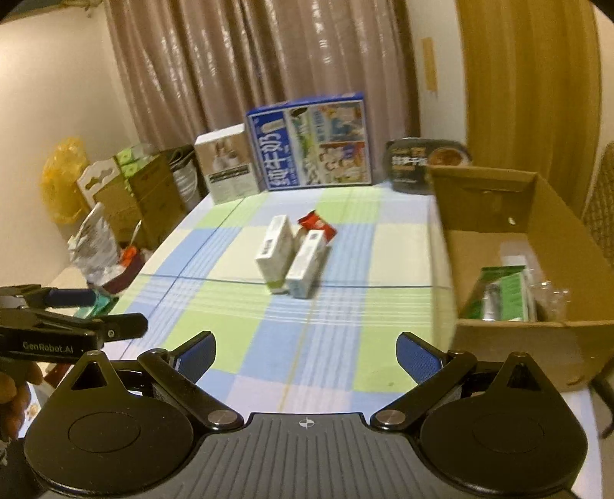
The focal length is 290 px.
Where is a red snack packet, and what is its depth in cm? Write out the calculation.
Pixel: (312, 222)
Edges: (305, 216), (331, 239)
Apparent span = sqrt((331 - 305)^2 + (239 - 216)^2) = 35 px
Actual span ≈ 6.4 cm
Depth = focal length * actual span / apparent span = 290 * 6.4 / 35 = 53.0 cm
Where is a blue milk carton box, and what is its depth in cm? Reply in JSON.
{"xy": [307, 142], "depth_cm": 62.6}
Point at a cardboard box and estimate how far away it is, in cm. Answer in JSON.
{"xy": [484, 210], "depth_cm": 42.6}
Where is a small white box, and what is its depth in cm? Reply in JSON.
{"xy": [306, 265], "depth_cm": 42.1}
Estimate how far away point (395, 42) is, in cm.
103.3
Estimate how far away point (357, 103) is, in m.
0.54
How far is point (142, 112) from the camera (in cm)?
151.1
